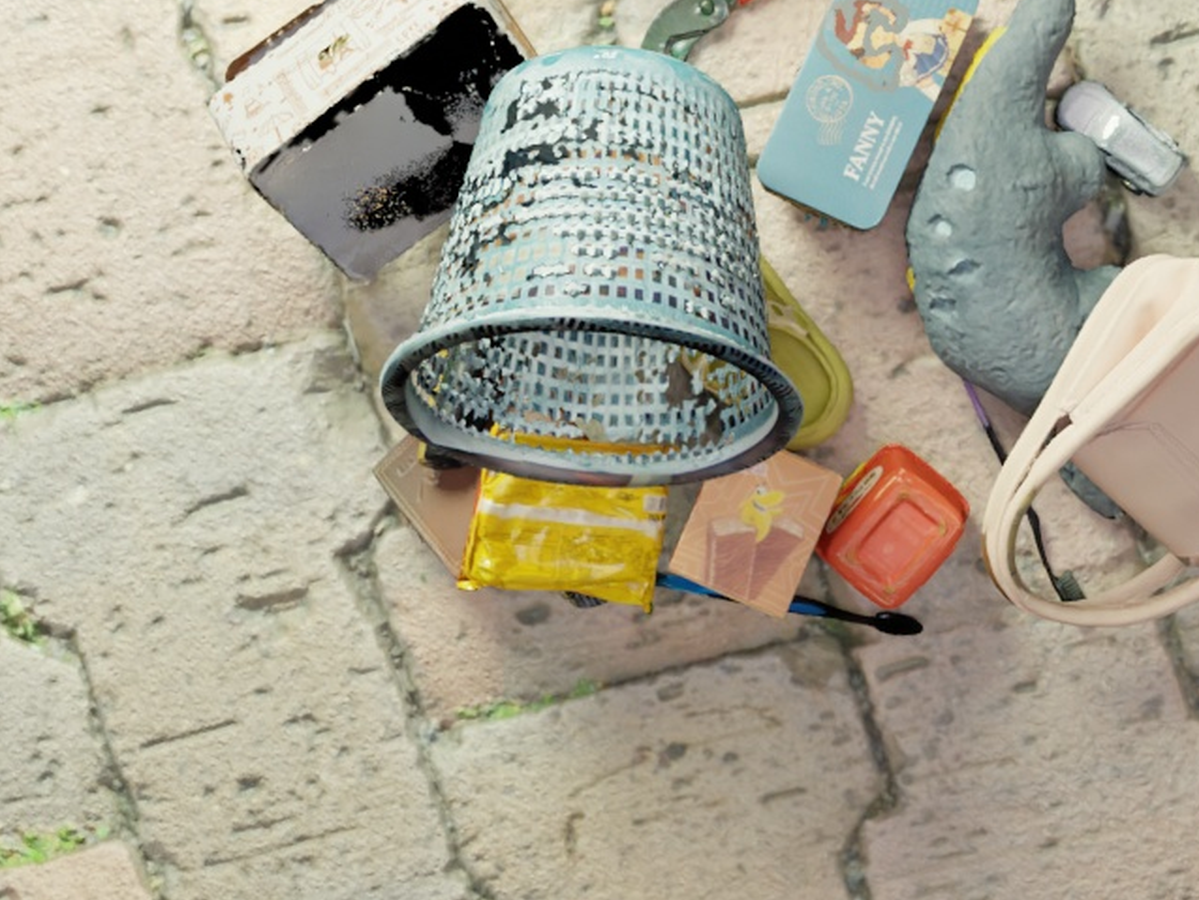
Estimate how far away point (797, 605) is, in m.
1.12
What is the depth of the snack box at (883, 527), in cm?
108.6
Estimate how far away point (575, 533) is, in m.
1.03
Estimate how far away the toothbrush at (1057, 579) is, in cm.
111.6
